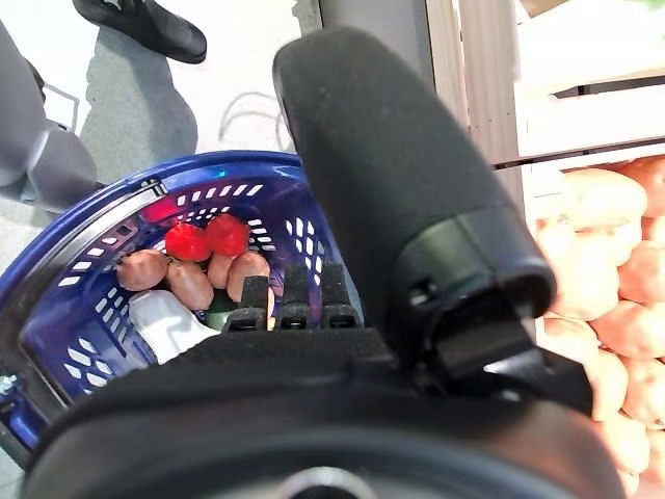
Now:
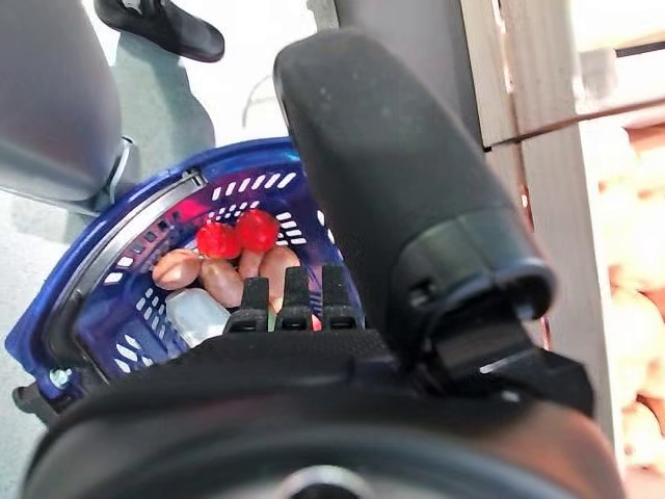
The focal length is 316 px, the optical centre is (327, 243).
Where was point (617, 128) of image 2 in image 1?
[558, 170]
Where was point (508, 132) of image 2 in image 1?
hidden
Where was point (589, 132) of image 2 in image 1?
[530, 173]
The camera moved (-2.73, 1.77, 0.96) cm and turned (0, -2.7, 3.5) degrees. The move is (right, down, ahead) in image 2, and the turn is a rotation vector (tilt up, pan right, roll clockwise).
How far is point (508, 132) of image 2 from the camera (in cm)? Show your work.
Match in image 1: hidden, so can't triangulate
Depth by eye ≈ 30.4 cm
